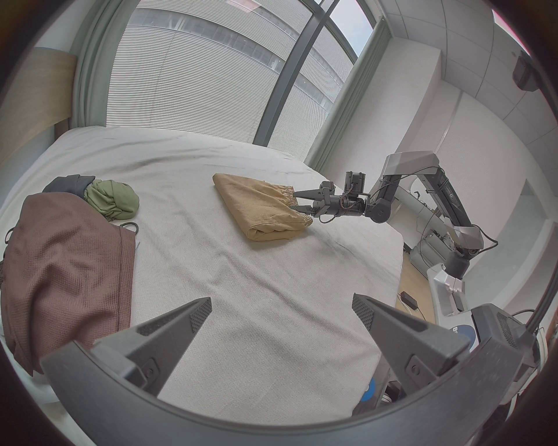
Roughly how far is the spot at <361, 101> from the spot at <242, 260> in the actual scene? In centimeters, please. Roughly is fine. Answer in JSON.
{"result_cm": 253}
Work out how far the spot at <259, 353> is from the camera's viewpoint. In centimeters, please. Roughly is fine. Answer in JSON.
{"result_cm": 16}
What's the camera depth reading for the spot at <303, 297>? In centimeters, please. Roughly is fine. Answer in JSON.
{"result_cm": 26}
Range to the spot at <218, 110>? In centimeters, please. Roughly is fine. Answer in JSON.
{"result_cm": 102}
